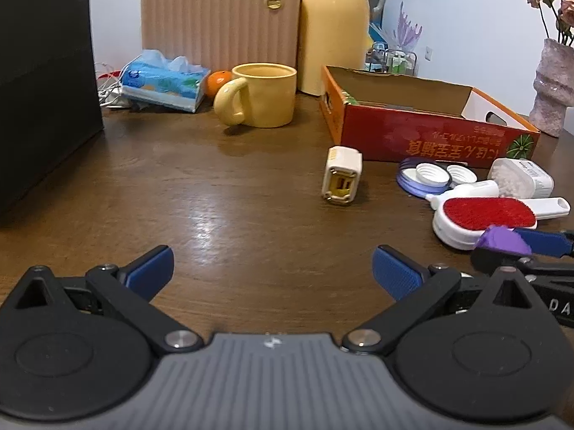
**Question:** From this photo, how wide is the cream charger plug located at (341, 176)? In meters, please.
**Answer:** 0.035

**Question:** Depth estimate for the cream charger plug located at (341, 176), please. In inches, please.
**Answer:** 11.4

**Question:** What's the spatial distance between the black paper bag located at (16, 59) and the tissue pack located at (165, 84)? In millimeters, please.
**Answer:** 252

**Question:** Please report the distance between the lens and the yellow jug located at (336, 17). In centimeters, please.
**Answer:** 51.7

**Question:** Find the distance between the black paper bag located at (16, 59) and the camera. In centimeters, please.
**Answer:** 23.1

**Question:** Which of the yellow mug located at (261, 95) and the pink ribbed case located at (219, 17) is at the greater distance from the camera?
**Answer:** pink ribbed case

